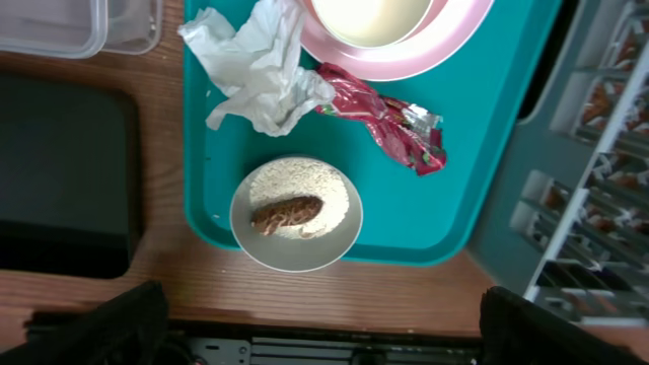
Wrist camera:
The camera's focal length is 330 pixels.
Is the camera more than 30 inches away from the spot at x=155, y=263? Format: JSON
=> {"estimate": false}
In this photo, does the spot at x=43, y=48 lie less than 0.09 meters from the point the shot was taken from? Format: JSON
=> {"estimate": false}
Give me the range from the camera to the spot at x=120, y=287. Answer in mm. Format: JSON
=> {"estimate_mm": 373}
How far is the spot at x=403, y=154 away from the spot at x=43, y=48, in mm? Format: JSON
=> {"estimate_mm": 267}
